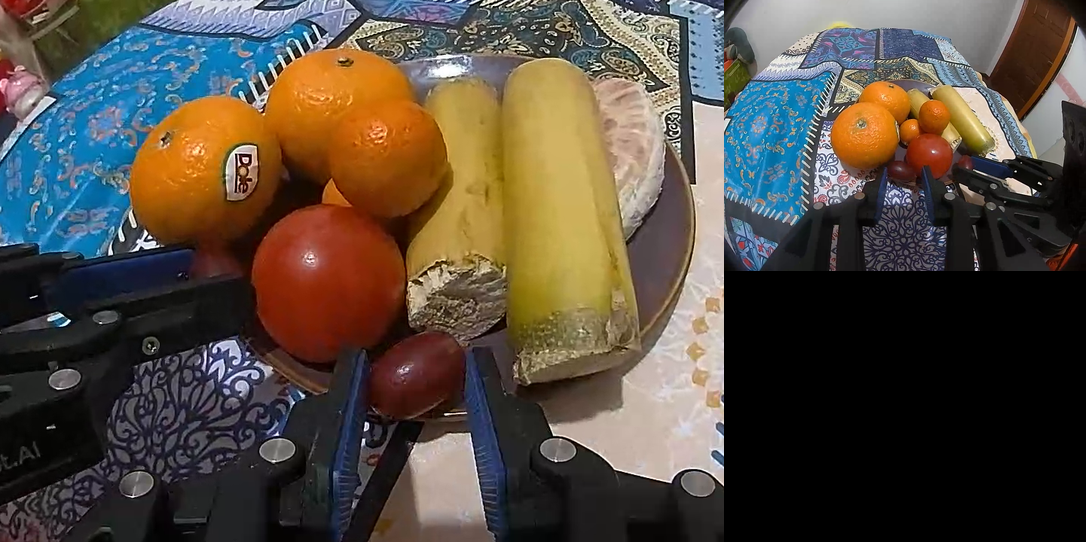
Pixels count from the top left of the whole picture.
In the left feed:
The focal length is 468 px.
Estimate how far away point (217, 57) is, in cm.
31.8
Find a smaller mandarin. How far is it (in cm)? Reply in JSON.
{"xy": [388, 156], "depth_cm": 13.0}
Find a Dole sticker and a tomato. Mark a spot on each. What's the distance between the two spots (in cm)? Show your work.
Dole sticker: at (242, 173), depth ≈ 14.5 cm
Tomato: at (328, 282), depth ≈ 12.6 cm
Difference across the image ≈ 4.8 cm
Depth difference = 14.5 - 12.6 = 1.9 cm
Total distance = sqrt(difference across the image^2 + depth difference^2) = sqrt(4.8^2 + 1.9^2) = 5.2 cm
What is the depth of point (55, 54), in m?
1.093
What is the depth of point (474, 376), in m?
0.106
